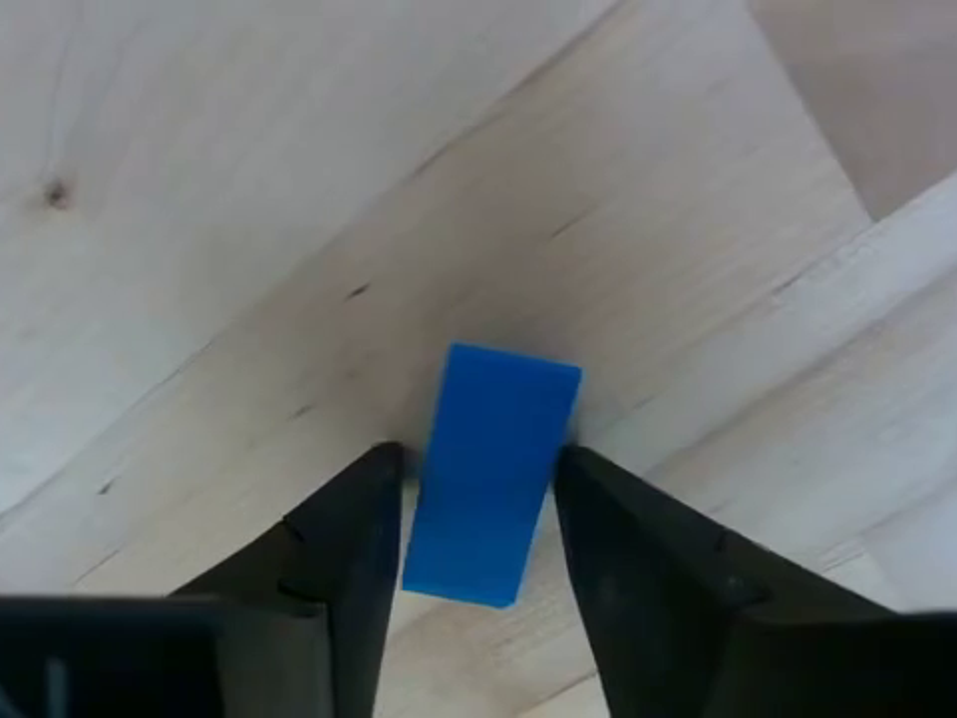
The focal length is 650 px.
Side to side, the width of the blue eraser is about 1.9 cm.
